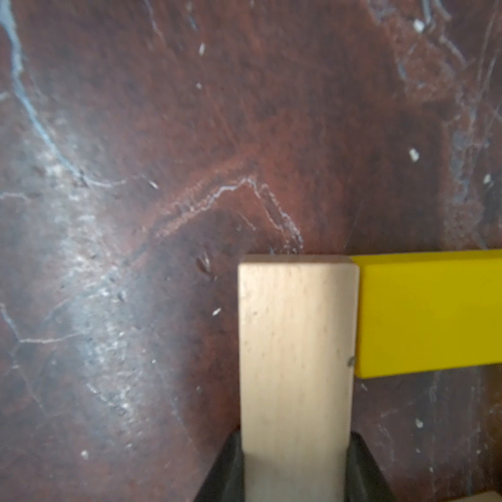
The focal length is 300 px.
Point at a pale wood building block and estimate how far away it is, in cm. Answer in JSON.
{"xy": [297, 293], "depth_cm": 7.5}
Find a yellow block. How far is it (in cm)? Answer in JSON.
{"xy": [464, 308], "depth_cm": 8.4}
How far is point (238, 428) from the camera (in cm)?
9.6
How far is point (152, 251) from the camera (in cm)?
8.2
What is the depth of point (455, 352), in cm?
8.6
